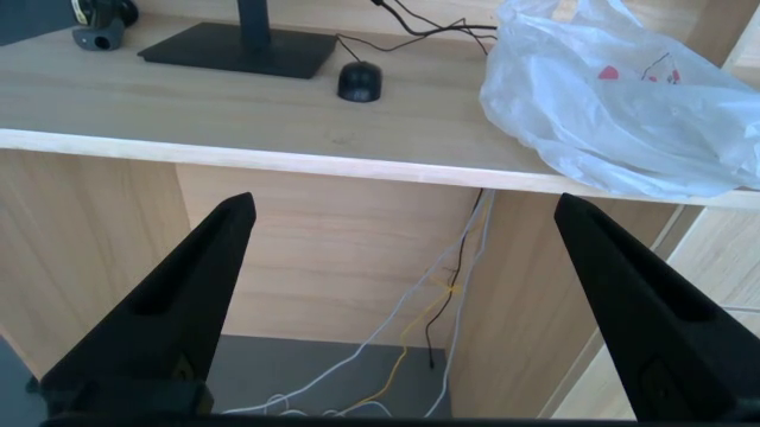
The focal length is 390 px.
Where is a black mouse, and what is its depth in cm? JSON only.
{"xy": [360, 83], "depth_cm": 44.1}
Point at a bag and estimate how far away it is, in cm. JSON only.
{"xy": [637, 119], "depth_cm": 27.3}
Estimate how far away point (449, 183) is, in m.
0.359
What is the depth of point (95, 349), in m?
0.071
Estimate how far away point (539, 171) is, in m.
0.350
